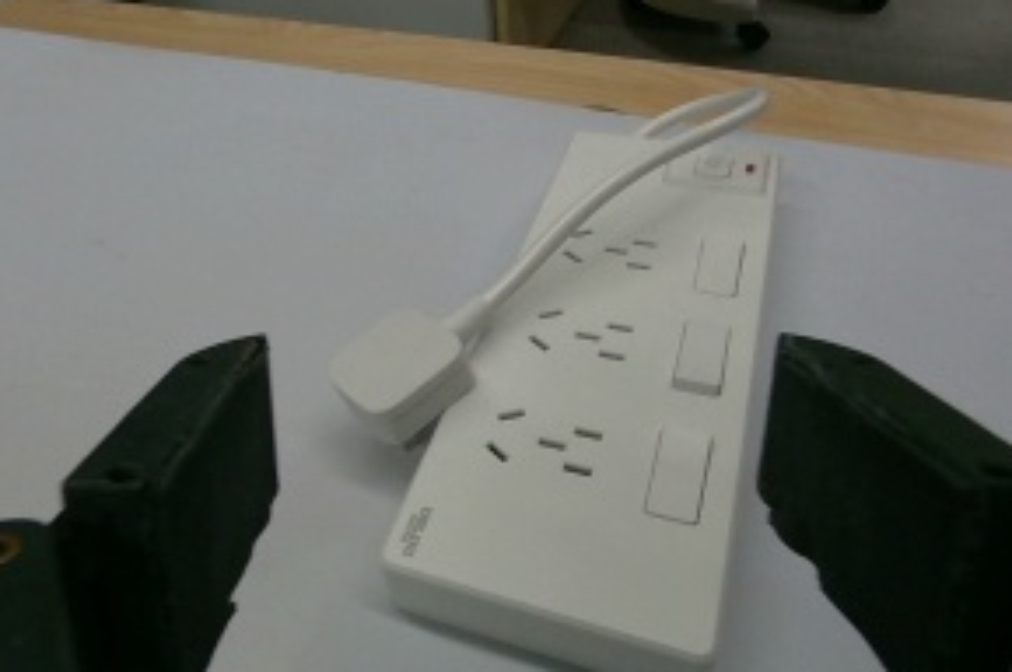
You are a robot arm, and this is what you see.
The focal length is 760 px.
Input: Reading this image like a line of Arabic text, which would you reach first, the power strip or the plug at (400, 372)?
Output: The power strip
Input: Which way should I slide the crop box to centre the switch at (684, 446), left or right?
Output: Right
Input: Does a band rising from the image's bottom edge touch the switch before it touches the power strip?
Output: No
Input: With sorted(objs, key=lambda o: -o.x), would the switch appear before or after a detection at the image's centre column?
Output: Before
